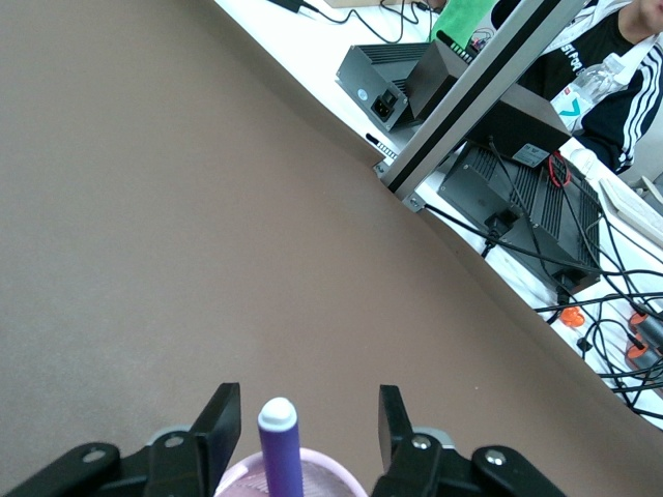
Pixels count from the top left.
Estimate the camera's range to point x=52, y=363. (in metres) -> Around 0.235m.
Estimate the camera's range to point x=151, y=466. (in metres) -> Around 0.102m.
Estimate the camera's range to point x=194, y=328. (in metres) -> Around 0.285m.
Estimate the camera's range to point x=603, y=340. (in metres) -> Around 0.542m.
Estimate the camera's range to point x=168, y=218. (in metres) -> Around 0.324m.
Estimate the camera's range to point x=136, y=315. (in metres) -> Around 0.272m.
What distance is point x=333, y=32 from the camera at, in metres? -> It's about 0.675m away.
